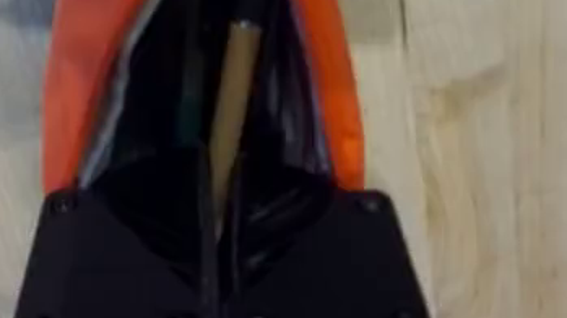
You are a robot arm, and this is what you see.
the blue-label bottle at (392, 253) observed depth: no blue-label bottle in this image
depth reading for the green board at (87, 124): green board not found
